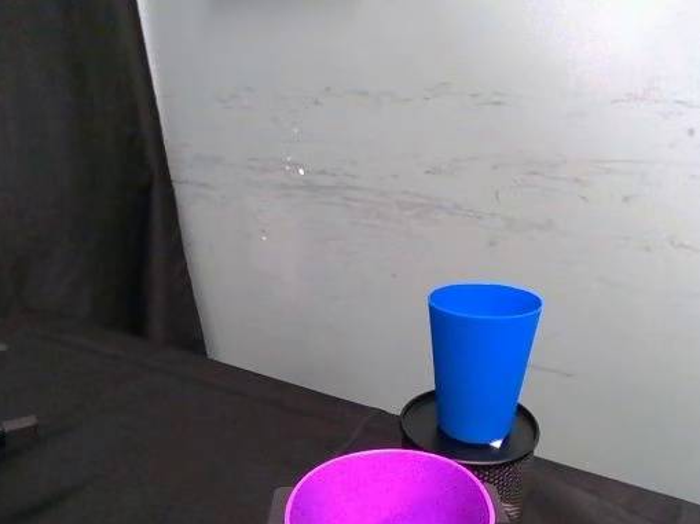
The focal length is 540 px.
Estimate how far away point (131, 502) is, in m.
0.414
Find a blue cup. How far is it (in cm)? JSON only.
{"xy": [482, 322], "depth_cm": 27.9}
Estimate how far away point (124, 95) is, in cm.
86.1
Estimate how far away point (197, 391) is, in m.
0.576
